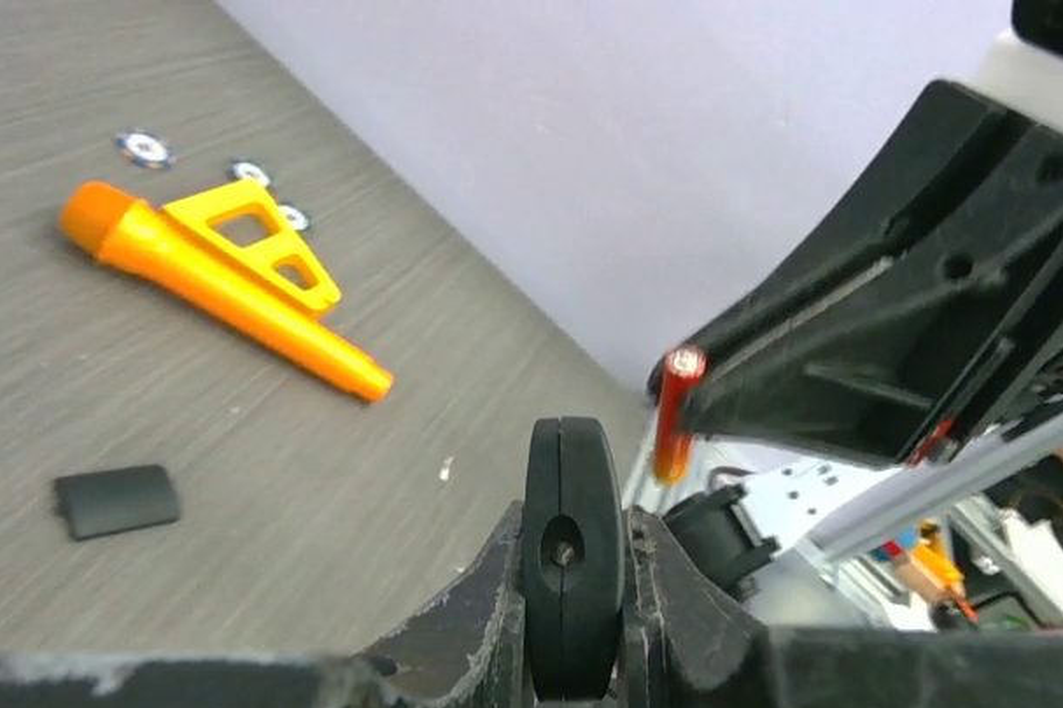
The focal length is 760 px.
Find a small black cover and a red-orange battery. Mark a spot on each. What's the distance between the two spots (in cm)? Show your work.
Small black cover: at (112, 500), depth ≈ 42.3 cm
Red-orange battery: at (685, 367), depth ≈ 19.2 cm
Offset in the image plane ≈ 30.2 cm
Depth offset = 42.3 − 19.2 = 23.1 cm
Distance = √(offset in the image plane² + depth offset²) = √(30.2² + 23.1²) = 38.0 cm
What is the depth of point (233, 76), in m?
0.706
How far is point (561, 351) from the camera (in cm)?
82.0
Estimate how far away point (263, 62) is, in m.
0.748
